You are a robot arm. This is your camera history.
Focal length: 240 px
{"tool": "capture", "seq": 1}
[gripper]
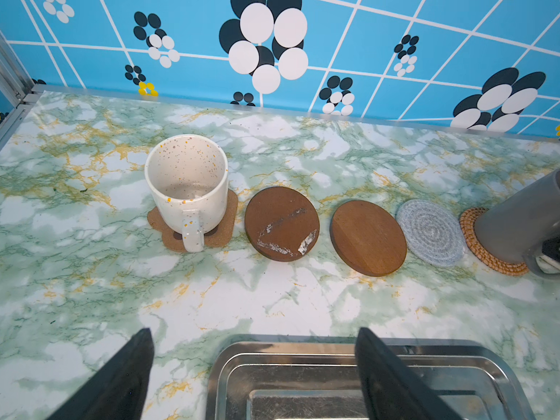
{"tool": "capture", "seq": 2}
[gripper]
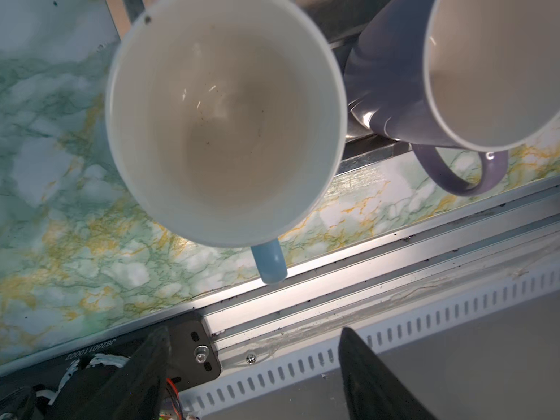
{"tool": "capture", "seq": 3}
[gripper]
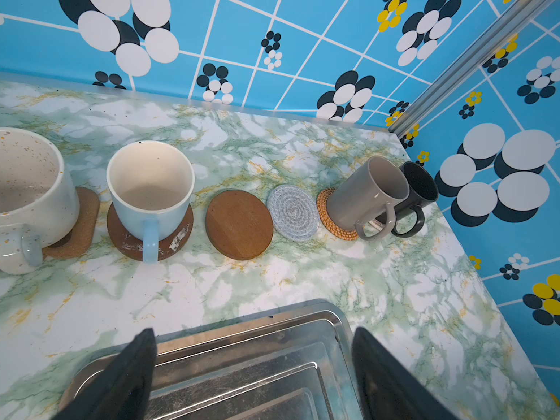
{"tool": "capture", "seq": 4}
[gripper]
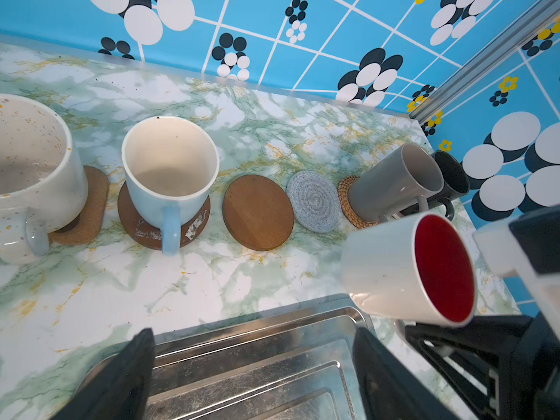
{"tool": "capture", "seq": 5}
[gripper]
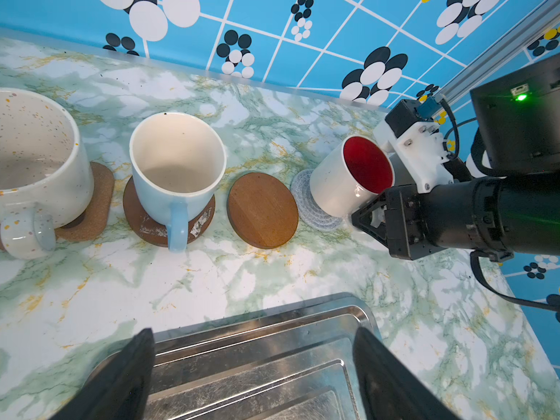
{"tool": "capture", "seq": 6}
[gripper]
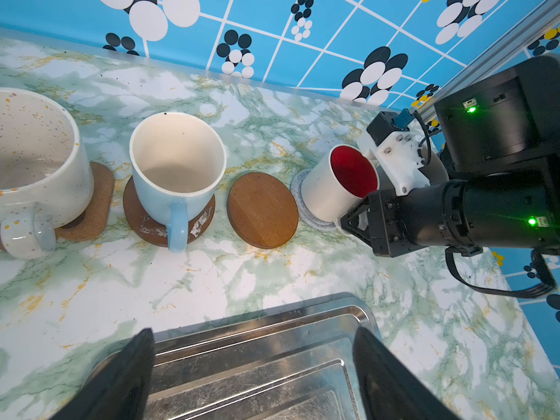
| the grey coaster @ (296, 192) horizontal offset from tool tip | 7 cm to the right |
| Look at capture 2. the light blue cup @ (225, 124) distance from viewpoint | 18 cm |
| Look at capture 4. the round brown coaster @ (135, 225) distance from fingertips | 23 cm |
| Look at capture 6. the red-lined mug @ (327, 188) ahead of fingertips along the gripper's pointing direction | 24 cm |
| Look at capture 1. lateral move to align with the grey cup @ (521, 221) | 36 cm to the right |
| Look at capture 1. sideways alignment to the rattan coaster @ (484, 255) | 35 cm to the right |
